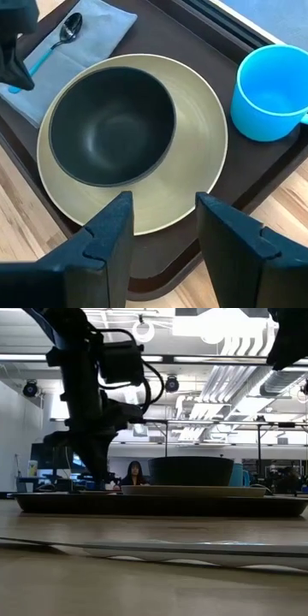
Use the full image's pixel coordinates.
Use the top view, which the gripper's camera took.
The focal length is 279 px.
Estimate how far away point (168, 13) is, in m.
0.45
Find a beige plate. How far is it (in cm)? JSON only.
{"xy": [205, 128], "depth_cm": 36.3}
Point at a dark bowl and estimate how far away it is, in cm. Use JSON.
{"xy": [111, 128], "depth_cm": 37.6}
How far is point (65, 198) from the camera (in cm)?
35.8
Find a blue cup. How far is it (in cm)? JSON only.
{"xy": [278, 81], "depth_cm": 33.9}
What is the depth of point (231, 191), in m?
0.35
